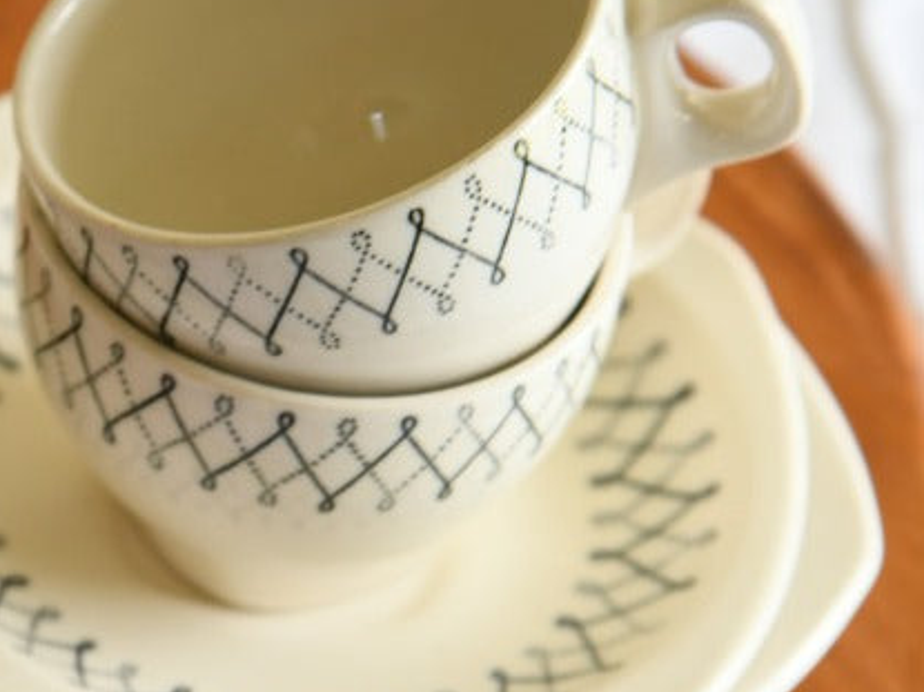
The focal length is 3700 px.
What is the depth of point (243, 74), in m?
0.528
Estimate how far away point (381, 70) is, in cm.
52.8
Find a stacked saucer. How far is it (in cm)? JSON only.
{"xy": [368, 677], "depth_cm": 51.3}
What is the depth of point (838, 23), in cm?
66.8
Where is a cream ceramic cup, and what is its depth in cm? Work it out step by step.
Pixel: (381, 110)
Opposite edges: (21, 154), (800, 52)
Apparent span = √((800 - 21)² + (154 - 52)²) = 786 px
Actual span ≈ 10.8 cm
Distance = focal length · actual span / apparent span = 3700 · 10.8 / 786 = 50.8 cm
